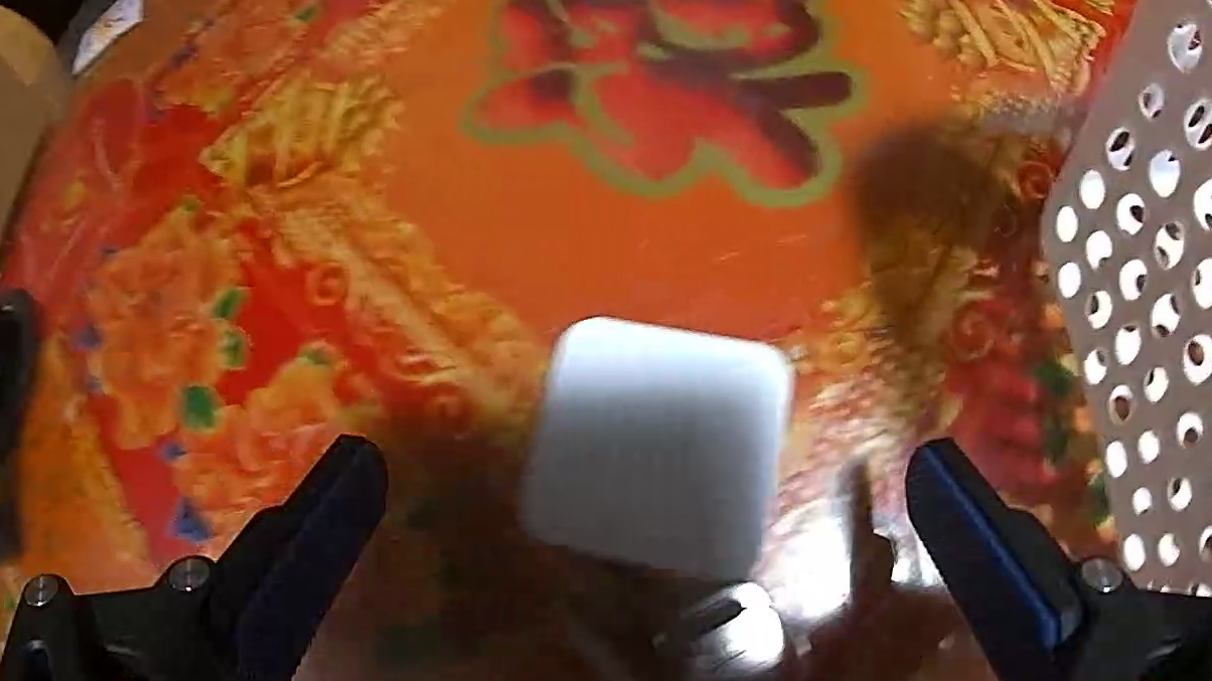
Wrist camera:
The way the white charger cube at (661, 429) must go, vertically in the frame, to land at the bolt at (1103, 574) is down.
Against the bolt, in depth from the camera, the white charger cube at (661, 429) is farther.
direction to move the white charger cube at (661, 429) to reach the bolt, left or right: right
